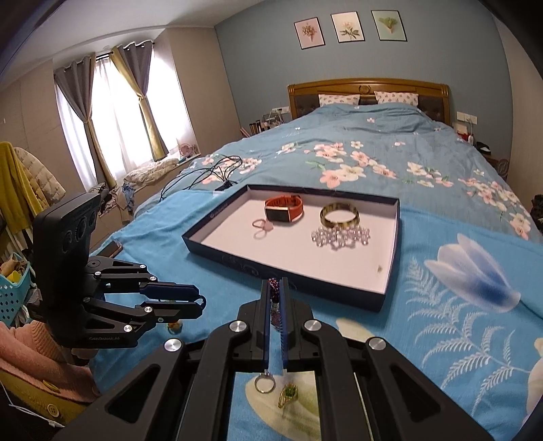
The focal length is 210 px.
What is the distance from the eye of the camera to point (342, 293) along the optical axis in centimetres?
18.9

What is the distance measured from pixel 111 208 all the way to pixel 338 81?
2.669 m

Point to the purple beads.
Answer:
(274,305)

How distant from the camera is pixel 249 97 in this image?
2415mm

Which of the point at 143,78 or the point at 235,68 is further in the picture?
the point at 235,68

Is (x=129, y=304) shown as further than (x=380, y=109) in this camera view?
No

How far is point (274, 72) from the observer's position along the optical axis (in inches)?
78.79

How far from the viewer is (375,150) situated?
0.788 m

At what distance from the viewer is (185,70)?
1.807 metres

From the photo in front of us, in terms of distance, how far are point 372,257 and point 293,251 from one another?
0.106 meters

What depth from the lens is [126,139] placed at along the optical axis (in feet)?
6.071

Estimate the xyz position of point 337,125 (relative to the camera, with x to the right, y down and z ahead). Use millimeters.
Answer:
(421, -710, 1173)

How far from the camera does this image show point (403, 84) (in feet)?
4.271

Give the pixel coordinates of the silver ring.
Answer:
(265, 382)

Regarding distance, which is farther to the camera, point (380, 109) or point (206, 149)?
point (206, 149)

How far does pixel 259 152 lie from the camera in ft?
3.615

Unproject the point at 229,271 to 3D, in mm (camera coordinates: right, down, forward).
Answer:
(-58, 49, 275)

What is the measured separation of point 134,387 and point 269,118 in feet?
9.404

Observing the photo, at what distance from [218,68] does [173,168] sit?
1.602m
